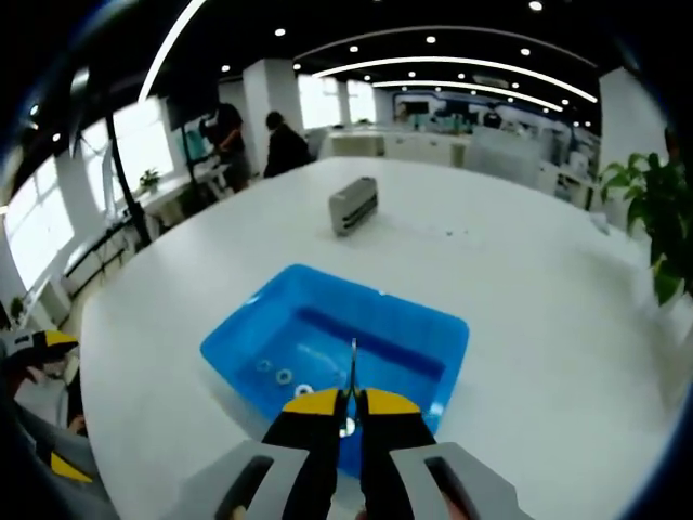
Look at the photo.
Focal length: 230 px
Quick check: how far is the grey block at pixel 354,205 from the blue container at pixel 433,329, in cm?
24.7 centimeters.

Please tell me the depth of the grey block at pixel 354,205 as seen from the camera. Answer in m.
0.349 meters.

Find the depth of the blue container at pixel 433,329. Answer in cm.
16.3 centimeters.

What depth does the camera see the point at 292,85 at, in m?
2.792 meters.

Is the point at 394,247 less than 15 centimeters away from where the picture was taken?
No.

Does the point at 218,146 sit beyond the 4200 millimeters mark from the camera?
No.

